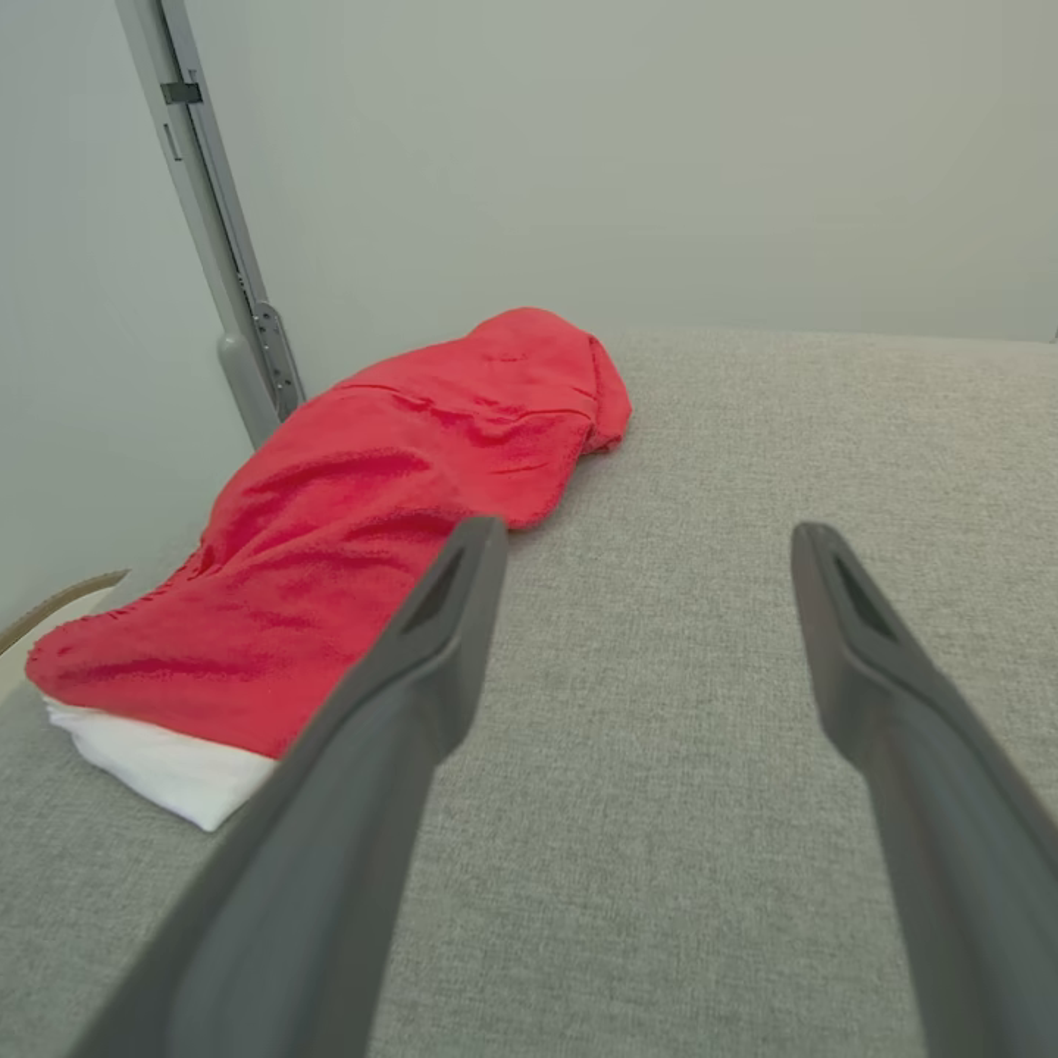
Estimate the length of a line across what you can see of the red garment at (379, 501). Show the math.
True span ≈ 24.4 cm
Opposite edges: (135, 720), (573, 328)
Span in the image = √((573 − 135)² + (720 − 328)²) = 588 px
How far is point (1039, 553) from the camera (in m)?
0.28
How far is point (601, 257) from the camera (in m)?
0.82
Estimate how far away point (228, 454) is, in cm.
81.7
